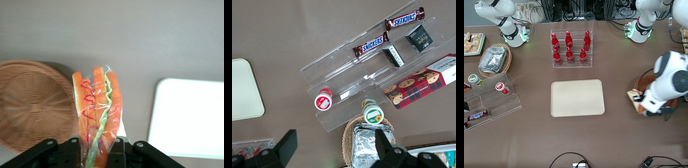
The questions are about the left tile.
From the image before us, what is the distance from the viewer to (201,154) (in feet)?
1.541

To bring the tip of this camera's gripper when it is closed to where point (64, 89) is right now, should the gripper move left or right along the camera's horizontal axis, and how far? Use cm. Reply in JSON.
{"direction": "left", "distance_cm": 12.7}

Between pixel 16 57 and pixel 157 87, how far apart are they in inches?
16.47

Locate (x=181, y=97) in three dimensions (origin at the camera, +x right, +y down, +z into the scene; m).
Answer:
(0.212, 0.036, 0.416)

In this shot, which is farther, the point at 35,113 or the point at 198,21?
the point at 35,113

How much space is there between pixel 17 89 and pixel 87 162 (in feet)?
1.279

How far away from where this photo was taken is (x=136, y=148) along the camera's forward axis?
0.105 m

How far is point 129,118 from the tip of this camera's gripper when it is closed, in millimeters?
286

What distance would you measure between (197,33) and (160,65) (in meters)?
0.128

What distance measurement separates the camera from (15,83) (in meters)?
0.391

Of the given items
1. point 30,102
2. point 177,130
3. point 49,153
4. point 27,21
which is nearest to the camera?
point 49,153

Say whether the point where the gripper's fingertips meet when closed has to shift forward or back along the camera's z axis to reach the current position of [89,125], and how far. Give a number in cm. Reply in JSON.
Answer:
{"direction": "back", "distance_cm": 4.0}

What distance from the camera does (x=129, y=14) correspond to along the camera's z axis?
357 millimetres

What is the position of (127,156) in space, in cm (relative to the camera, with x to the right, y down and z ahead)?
(1.2, 5.5, 10.6)

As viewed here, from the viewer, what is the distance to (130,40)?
0.374m

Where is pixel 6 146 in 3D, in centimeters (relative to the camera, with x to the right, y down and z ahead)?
(-31.5, 18.1, 40.1)

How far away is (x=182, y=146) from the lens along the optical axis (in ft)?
1.512

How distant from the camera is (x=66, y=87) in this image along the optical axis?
0.348m

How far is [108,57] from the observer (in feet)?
1.268

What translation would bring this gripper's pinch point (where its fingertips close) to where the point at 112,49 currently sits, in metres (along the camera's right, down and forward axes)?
(0.012, -0.154, 0.217)

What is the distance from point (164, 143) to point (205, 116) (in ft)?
0.514

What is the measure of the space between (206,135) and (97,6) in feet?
1.723

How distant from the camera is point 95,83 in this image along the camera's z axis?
14.4 centimetres

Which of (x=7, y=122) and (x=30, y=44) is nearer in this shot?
(x=30, y=44)

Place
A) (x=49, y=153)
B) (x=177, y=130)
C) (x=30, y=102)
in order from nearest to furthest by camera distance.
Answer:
1. (x=49, y=153)
2. (x=30, y=102)
3. (x=177, y=130)

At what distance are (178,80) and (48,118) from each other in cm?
41.2

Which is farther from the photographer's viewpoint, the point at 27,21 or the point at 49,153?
the point at 27,21
